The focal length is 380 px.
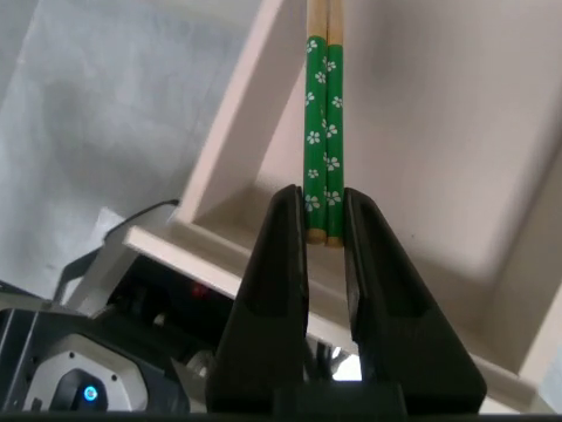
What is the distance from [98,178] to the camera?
39.22 inches

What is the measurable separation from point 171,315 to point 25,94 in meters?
0.78

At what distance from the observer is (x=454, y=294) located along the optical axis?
0.46 meters

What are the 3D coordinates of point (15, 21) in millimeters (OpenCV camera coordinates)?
(-676, -483, 998)

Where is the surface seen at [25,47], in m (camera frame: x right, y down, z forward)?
(-0.683, -0.437, 1.044)

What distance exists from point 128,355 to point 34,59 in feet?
3.11

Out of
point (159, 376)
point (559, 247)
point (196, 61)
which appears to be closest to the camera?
point (559, 247)

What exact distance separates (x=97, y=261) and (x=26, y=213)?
19.09 inches

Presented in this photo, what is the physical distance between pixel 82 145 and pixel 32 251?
329 mm

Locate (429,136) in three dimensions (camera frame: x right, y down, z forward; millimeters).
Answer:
(183, -92, 470)

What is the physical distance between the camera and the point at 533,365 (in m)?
0.31

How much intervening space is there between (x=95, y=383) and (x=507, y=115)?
0.57m

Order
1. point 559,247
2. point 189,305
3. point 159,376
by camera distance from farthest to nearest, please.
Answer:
1. point 189,305
2. point 159,376
3. point 559,247

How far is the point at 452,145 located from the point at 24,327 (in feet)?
1.82

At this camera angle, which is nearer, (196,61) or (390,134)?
(390,134)

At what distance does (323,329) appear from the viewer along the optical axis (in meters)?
0.32

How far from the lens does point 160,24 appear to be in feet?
3.11

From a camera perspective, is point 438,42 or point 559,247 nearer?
point 559,247

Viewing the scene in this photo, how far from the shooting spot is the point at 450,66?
1.517ft

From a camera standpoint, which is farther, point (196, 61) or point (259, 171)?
point (196, 61)

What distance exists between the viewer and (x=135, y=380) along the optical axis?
43.9 cm

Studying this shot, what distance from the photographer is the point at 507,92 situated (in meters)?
0.45

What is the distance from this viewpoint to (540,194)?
16.55 inches
